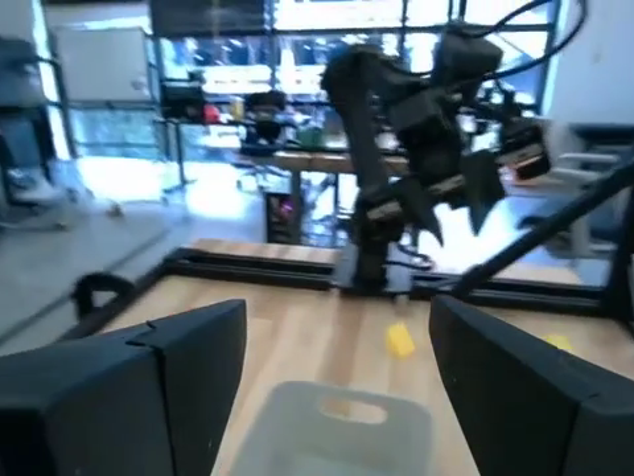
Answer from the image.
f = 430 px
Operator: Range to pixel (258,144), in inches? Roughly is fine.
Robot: 160in
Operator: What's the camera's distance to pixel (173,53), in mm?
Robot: 4569mm
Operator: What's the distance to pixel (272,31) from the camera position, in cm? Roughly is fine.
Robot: 431cm
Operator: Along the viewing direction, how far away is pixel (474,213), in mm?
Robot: 389mm
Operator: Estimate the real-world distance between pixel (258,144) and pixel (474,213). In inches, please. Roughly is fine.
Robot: 151in
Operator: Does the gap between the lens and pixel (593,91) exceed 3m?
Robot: yes
